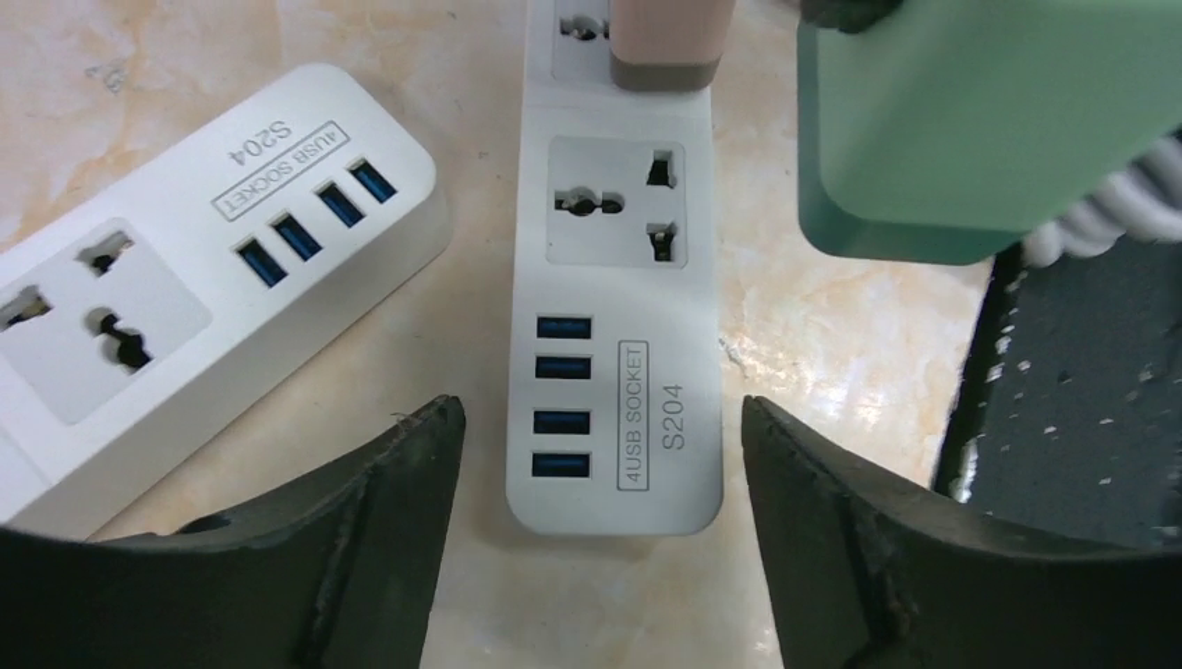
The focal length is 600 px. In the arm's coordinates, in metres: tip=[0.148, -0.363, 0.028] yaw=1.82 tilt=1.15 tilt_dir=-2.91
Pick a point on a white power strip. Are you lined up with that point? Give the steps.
White power strip: at (186, 286)
Where the gripper would land if it went straight down: (600, 412)
Gap right in the picture ≈ -0.091 m
Gap up in the picture ≈ 0.024 m
Picture right, in the arm's axes = (cos(yaw), sin(yaw)) = (cos(1.82), sin(1.82)) = (-0.247, 0.969)
Picture up, in the arm's axes = (-sin(yaw), cos(yaw)) = (-0.969, -0.247)
Move = gap right · picture right + gap up · picture up = -0.091 · (-0.247, 0.969) + 0.024 · (-0.969, -0.247) = (-0.001, -0.094) m
Target = tip + move = (0.148, -0.363) + (-0.001, -0.094) = (0.147, -0.457) m
Distance to move = √((-0.001)² + (-0.094)²) = 0.094 m
Lined up (within 0.02 m)? 0.094 ≥ 0.02, so no
